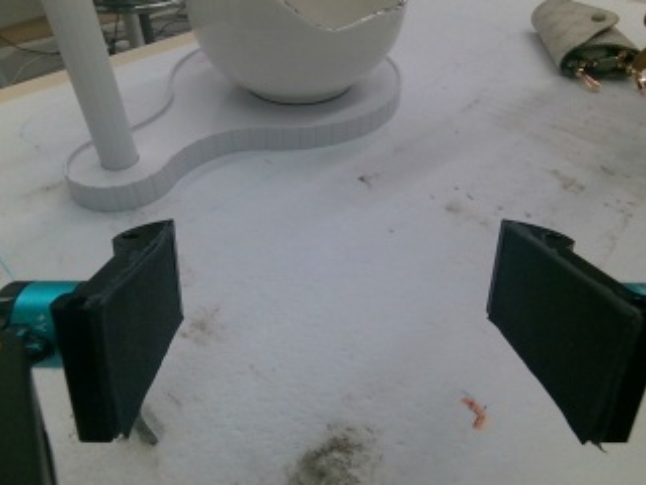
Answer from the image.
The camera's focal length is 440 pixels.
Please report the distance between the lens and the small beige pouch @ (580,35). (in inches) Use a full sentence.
The z-distance from the camera to the small beige pouch @ (580,35) is 14.1 in.
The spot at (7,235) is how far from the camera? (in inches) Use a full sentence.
The camera is separated from the spot at (7,235) by 8.1 in.
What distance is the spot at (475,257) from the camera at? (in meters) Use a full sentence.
In this image, the depth of the spot at (475,257) is roughly 0.210 m.
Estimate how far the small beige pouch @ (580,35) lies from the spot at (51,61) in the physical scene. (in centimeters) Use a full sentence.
The direct distance between the spot at (51,61) and the small beige pouch @ (580,35) works out to 215.1 cm.
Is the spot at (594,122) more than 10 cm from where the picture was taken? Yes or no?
yes
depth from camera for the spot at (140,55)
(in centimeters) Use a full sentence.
The distance between the lens and the spot at (140,55) is 38.8 cm.
